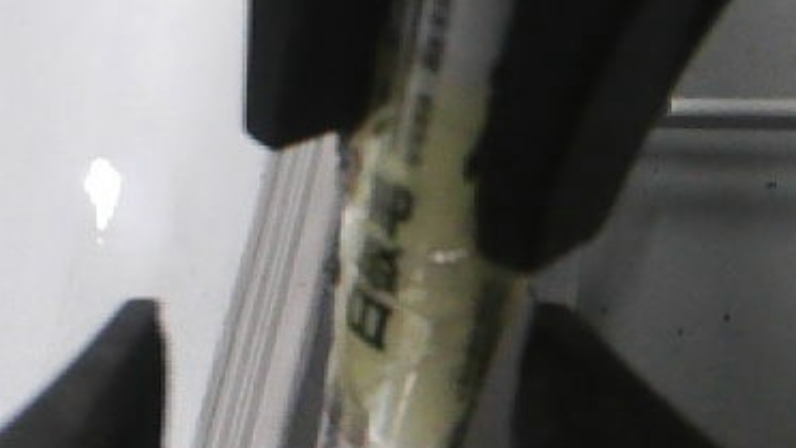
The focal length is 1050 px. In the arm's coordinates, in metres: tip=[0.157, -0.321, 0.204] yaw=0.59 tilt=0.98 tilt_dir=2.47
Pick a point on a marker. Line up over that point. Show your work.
Marker: pixel (395, 337)
Going straight down, the gripper lands at: (338, 378)
Error right in the image ~ 0.012 m
Error up in the image ~ -0.001 m
Image right, in the arm's axes = (cos(yaw), sin(yaw)) = (cos(0.59), sin(0.59)) = (0.831, 0.556)
Image up, in the arm's axes = (-sin(yaw), cos(yaw)) = (-0.556, 0.831)
Move = error right * image right + error up * image up = 0.012 * (0.831, 0.556) + (-0.001) * (-0.556, 0.831) = (0.011, 0.006) m
Goal = tip + move = (0.157, -0.321) + (0.011, 0.006) = (0.168, -0.315) m
Distance to move = sqrt(0.011**2 + 0.006**2) = 0.013 m
Lined up already (within 0.02 m)? 0.013 < 0.02, so yes
